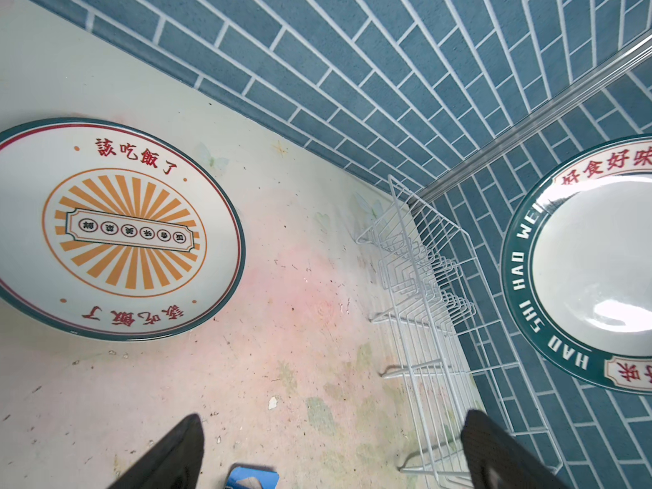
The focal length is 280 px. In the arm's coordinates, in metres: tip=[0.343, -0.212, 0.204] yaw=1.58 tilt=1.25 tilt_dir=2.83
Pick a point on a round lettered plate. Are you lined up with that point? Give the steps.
Round lettered plate: pixel (97, 227)
Where the gripper would land if lowered straight down: (145, 463)
Offset right in the image: about -0.098 m
Offset up in the image: about 0.157 m
Image right, in the arm's axes = (cos(yaw), sin(yaw)) = (cos(1.58), sin(1.58)) = (-0.009, 1.000)
Image up, in the arm's axes = (-sin(yaw), cos(yaw)) = (-1.000, -0.009)
Move = offset right * image right + offset up * image up = -0.098 * (-0.009, 1.000) + 0.157 * (-1.000, -0.009) = (-0.156, -0.099) m
Target = tip + move = (0.343, -0.212) + (-0.156, -0.099) = (0.187, -0.311) m
Distance to move = sqrt((-0.156)^2 + (-0.099)^2) = 0.185 m
Lined up (within 0.02 m)? 0.185 >= 0.02, so no
